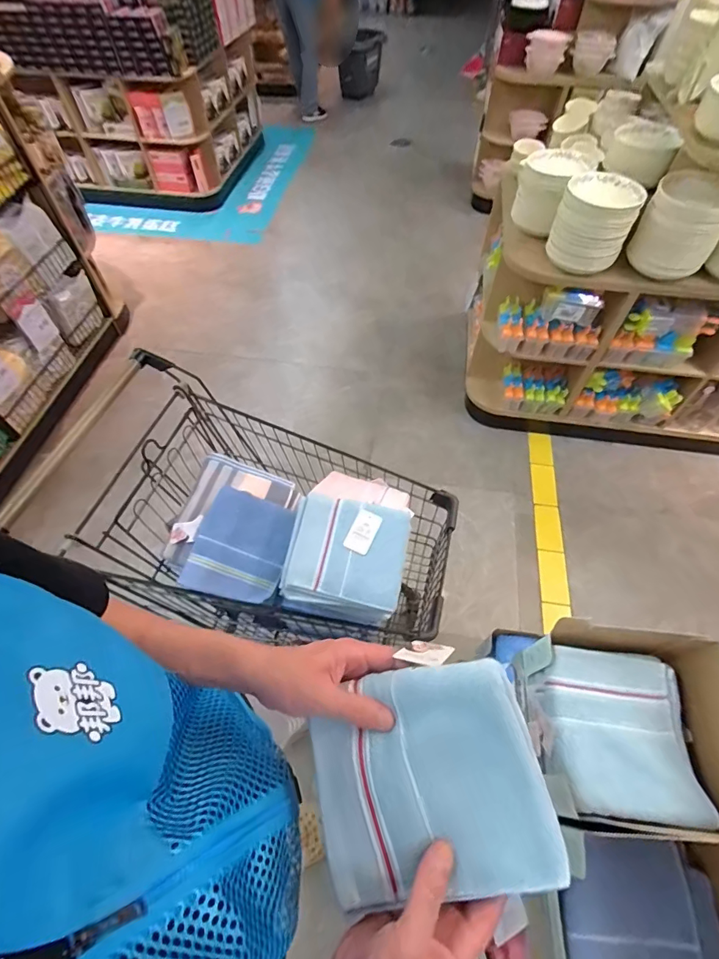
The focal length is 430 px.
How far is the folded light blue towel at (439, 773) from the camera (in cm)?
34.4
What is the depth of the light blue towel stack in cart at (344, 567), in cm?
72.4
